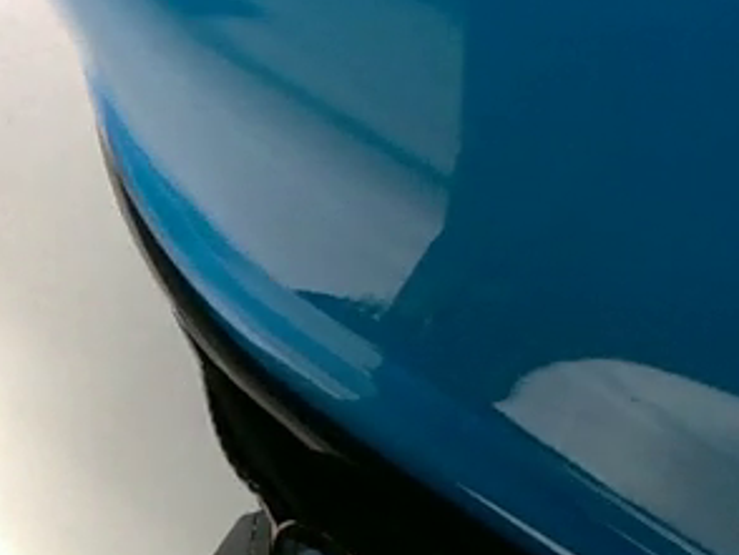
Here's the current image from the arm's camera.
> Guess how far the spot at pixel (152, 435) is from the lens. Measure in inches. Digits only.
9.4
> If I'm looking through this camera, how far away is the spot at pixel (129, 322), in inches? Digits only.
9.8
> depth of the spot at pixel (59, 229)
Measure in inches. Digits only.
10.1
